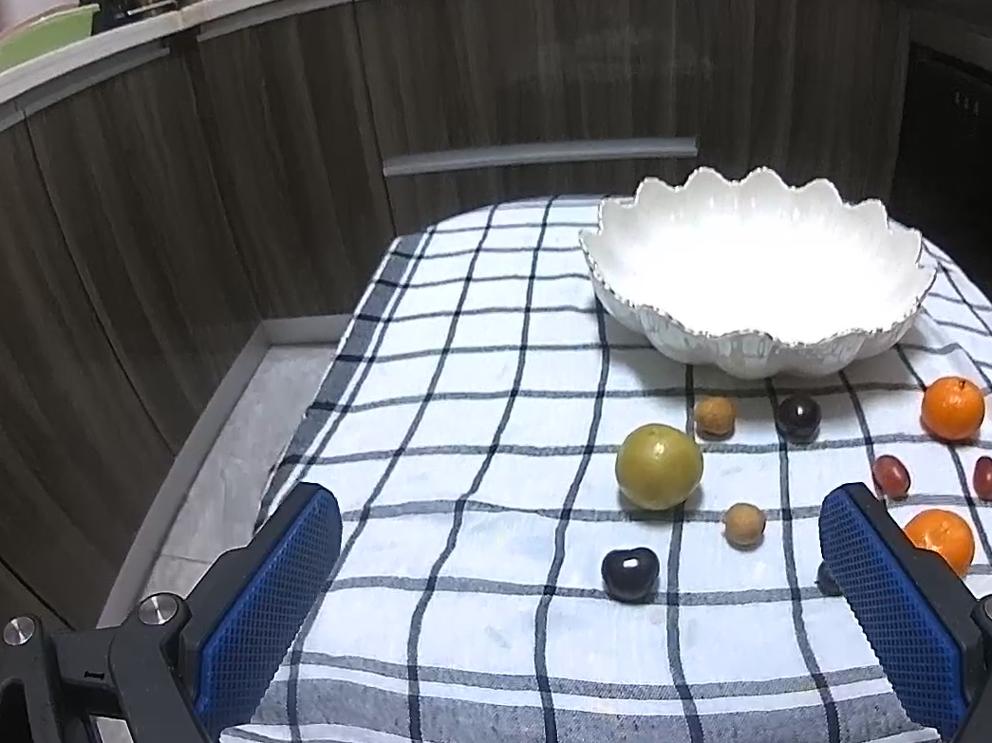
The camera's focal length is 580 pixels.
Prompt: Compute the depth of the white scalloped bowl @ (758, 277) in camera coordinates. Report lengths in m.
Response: 0.51 m

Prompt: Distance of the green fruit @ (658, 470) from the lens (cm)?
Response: 29 cm

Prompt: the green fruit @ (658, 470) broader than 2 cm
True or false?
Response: True

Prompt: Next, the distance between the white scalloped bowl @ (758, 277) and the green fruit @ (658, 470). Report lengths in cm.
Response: 27 cm

